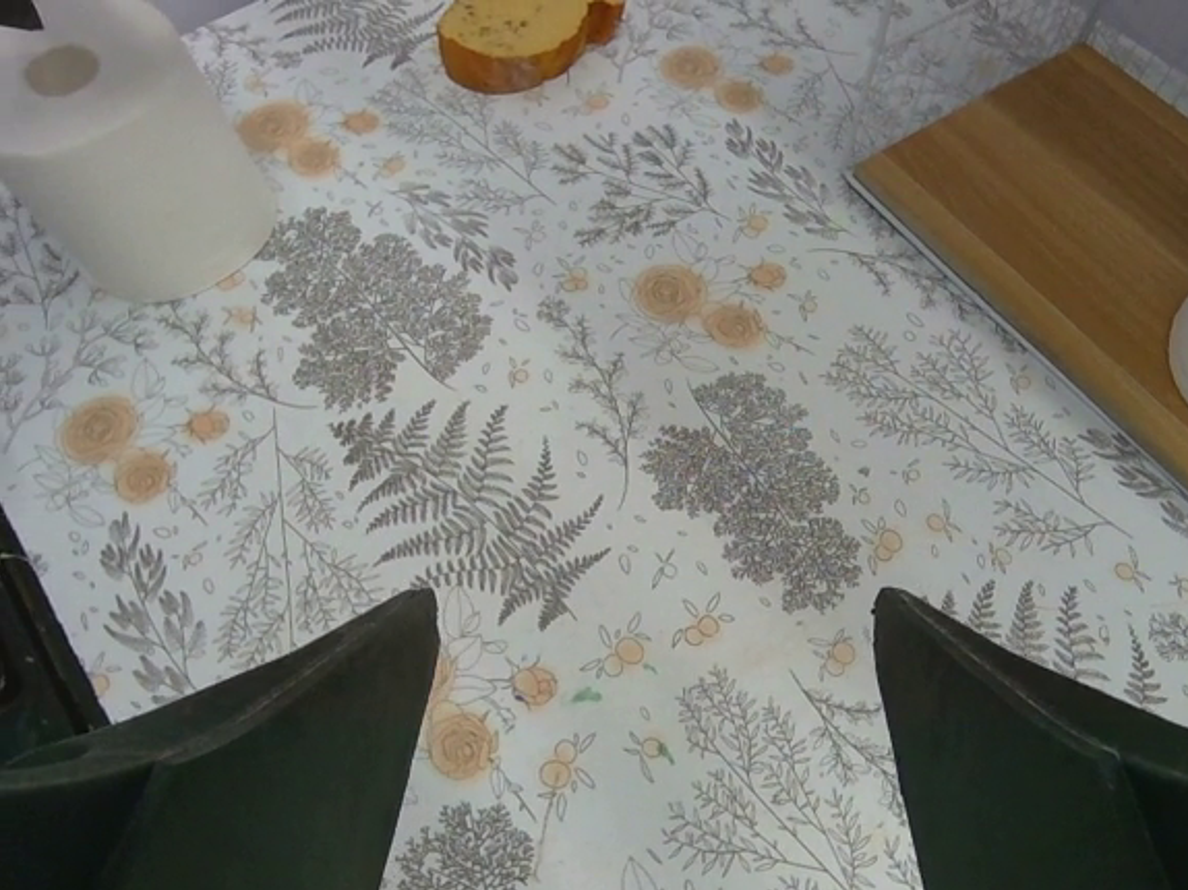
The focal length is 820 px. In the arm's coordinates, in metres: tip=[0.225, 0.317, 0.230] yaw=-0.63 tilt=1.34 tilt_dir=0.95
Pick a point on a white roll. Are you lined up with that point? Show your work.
White roll: pixel (125, 156)
Where the gripper would land, going straight down: (669, 780)
Gap right in the image: about -0.249 m
Gap up in the image: about 0.259 m
Image right, in the arm's axes = (cos(yaw), sin(yaw)) = (cos(-0.63), sin(-0.63)) = (0.808, -0.589)
Image up, in the arm's axes = (-sin(yaw), cos(yaw)) = (0.589, 0.808)
Move = gap right * image right + gap up * image up = -0.249 * (0.808, -0.589) + 0.259 * (0.589, 0.808) = (-0.049, 0.356) m
Target = tip + move = (0.225, 0.317) + (-0.049, 0.356) = (0.176, 0.673) m
Length of the move = sqrt((-0.049)^2 + 0.356^2) = 0.359 m
Lined up (within 0.02 m)? 0.359 >= 0.02, so no
